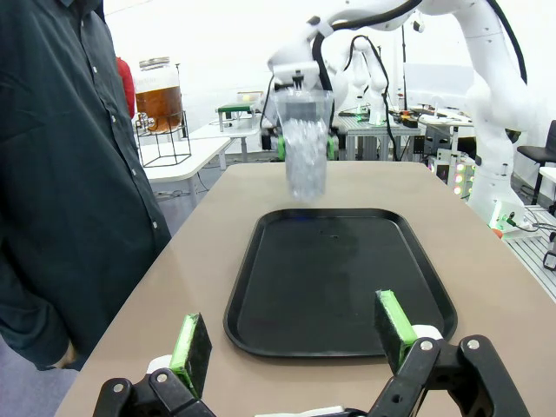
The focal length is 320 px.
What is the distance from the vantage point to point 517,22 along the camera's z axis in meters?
2.203

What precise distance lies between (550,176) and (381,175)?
78.7 centimetres

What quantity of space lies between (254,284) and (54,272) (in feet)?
0.930

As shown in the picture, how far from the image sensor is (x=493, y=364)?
0.251ft

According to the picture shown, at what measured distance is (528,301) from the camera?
319 millimetres

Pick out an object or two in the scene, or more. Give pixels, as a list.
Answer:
- big glass jar (158, 95)

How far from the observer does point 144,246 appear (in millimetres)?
496

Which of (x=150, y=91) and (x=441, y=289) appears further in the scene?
(x=150, y=91)

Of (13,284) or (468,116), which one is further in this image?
(468,116)

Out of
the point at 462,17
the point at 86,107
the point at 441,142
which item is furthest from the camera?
the point at 441,142

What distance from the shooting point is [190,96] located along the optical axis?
3669mm

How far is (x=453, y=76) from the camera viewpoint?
1921 mm

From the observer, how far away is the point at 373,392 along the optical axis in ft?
0.820

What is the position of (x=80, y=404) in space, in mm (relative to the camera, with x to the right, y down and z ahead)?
(-202, 194, 232)

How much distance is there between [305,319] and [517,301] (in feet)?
0.950

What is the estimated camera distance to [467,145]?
274.9 centimetres

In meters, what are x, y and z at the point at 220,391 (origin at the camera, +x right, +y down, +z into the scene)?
(-0.056, 0.169, 0.264)

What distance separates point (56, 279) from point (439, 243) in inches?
23.12
